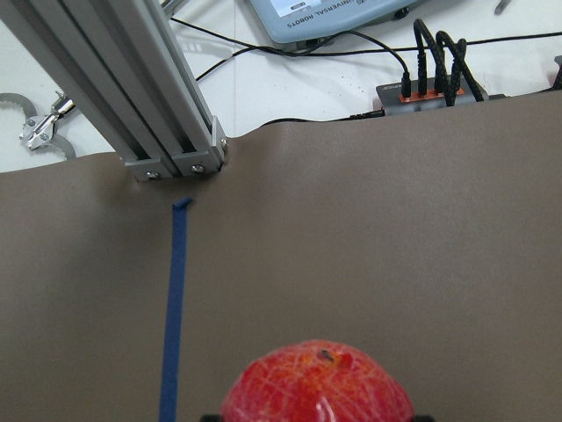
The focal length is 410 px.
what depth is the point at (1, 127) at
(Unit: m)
0.510 meters

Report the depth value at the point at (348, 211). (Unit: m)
0.262 meters

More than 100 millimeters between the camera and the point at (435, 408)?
yes

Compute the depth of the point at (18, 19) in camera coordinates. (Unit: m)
0.181 meters

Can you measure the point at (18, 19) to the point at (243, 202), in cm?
15.6 centimeters

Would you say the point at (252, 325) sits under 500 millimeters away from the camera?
yes

